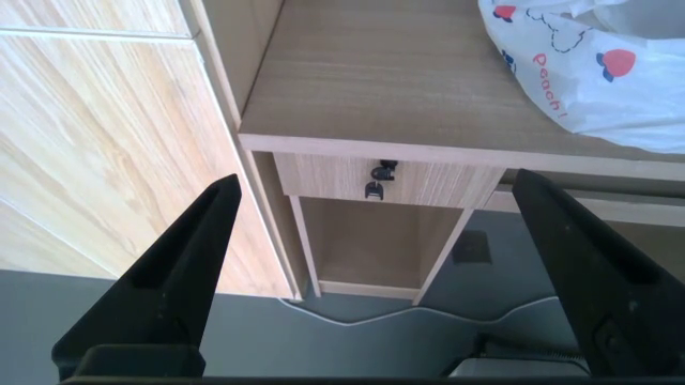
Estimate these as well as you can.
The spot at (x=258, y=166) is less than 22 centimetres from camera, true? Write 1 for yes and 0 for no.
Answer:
0
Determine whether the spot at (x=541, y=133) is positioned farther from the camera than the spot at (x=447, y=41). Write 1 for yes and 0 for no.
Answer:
0
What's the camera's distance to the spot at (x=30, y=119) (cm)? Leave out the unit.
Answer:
42.1
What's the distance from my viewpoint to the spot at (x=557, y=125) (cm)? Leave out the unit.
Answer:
40.8
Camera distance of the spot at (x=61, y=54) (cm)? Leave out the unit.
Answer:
33.8
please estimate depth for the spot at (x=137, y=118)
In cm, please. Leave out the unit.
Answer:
40.5
